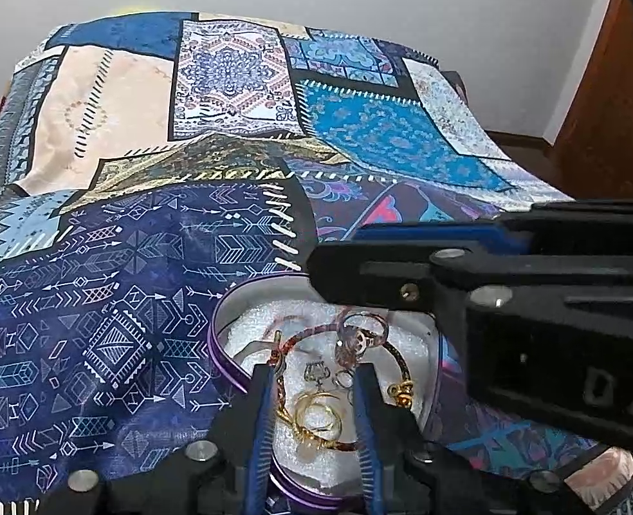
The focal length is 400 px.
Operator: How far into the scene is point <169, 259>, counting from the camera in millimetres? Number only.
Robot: 186
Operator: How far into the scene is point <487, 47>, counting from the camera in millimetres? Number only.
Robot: 1485
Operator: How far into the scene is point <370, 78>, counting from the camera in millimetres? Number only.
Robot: 606
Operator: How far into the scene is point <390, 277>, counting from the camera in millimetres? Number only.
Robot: 95
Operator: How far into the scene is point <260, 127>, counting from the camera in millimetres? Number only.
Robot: 462
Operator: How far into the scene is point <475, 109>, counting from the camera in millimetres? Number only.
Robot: 1723
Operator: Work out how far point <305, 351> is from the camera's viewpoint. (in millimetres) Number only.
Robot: 163
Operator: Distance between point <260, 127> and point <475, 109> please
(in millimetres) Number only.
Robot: 1617
